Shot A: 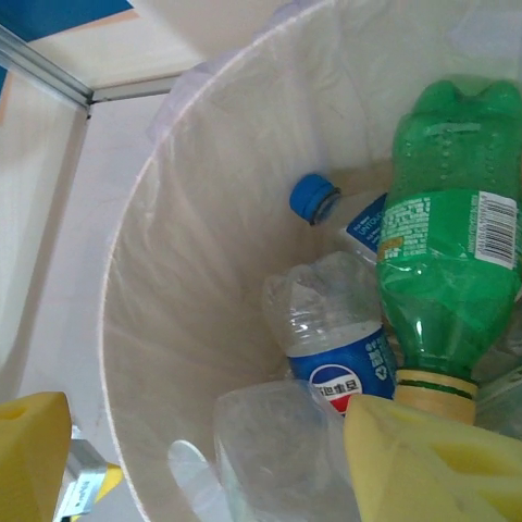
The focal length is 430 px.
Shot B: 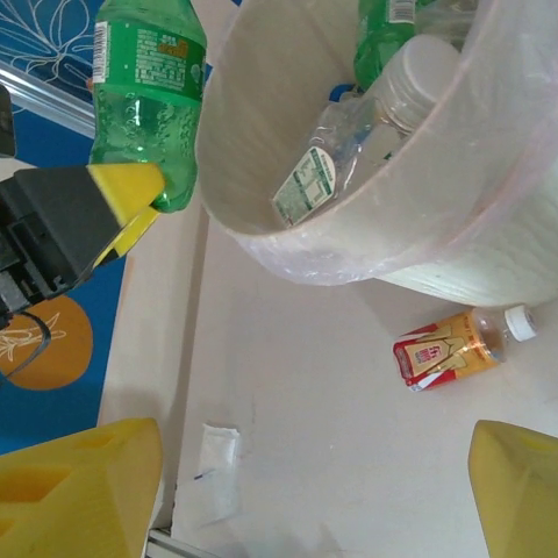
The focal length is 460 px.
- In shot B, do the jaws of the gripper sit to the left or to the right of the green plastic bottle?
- Right.
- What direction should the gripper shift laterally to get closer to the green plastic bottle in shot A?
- Right.
